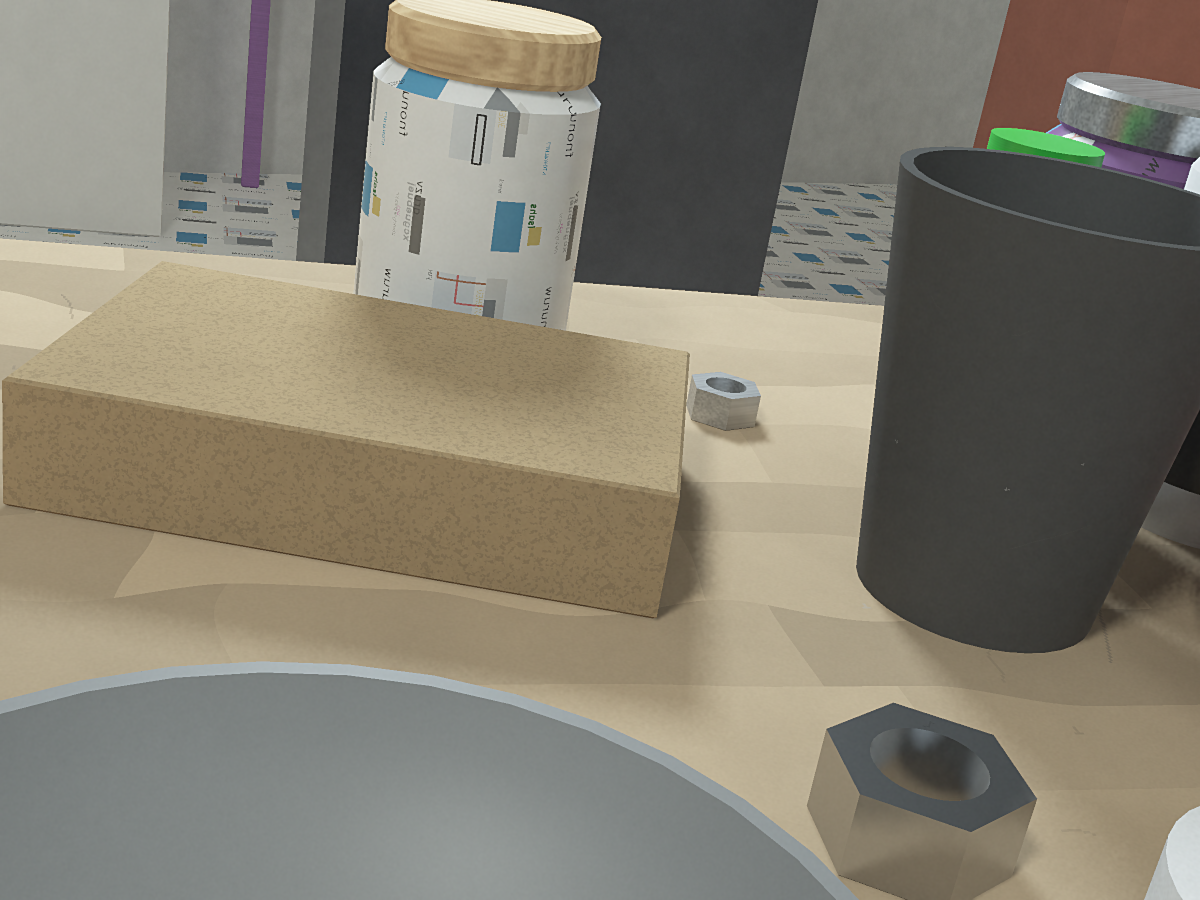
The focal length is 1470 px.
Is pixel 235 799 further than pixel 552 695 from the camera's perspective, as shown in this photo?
No

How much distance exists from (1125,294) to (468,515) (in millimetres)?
140

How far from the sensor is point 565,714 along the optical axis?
221mm

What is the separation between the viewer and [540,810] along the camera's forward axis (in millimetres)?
217

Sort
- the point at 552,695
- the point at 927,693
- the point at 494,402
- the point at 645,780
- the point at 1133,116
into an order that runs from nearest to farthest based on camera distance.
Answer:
the point at 645,780 < the point at 552,695 < the point at 927,693 < the point at 494,402 < the point at 1133,116

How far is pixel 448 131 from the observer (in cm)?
38.6

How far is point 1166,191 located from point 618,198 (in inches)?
43.10

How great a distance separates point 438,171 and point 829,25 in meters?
3.62

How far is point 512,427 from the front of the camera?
12.88 inches

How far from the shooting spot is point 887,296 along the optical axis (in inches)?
12.99

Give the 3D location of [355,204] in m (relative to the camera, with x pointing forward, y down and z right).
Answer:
(1.360, -0.227, -0.226)

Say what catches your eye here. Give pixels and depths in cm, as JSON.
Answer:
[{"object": "jar", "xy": [478, 160], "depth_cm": 38.8}, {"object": "nut", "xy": [723, 401], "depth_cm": 42.6}]

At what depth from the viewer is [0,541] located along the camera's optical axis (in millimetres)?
308

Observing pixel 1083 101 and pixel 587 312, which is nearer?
pixel 1083 101

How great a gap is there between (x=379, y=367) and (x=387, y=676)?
13.8 centimetres

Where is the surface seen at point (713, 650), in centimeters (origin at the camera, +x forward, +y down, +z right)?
(31.2, 4.3, 2.4)

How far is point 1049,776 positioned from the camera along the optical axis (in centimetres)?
28.7

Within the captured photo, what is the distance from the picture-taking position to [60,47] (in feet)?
8.17
